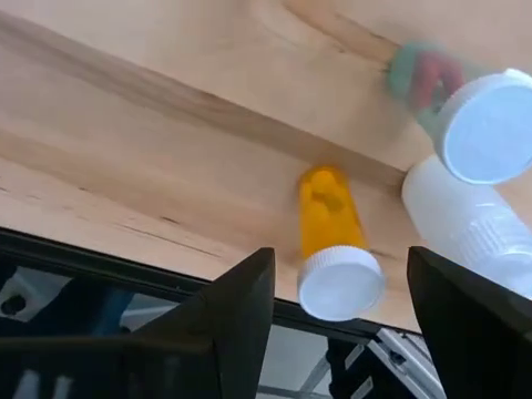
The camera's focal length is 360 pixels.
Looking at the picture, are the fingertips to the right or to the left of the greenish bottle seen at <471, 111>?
left
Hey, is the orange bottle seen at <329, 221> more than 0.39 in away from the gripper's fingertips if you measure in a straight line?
yes
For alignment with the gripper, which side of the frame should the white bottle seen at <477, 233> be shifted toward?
left
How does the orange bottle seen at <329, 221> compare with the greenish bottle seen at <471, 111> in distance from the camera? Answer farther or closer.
farther
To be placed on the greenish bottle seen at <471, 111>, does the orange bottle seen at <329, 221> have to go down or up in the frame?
up
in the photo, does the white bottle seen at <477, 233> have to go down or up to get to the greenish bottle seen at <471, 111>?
up
